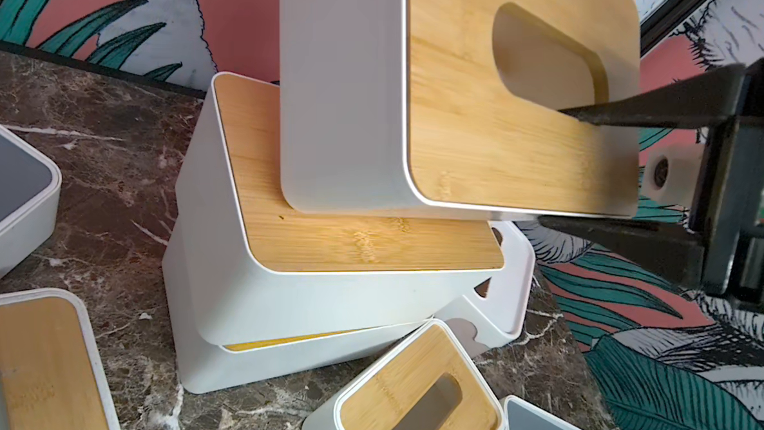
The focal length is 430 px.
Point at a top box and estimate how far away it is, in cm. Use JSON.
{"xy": [457, 28], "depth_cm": 15.5}
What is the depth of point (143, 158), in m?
0.424
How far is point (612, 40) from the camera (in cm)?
22.4
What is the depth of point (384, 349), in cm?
46.5
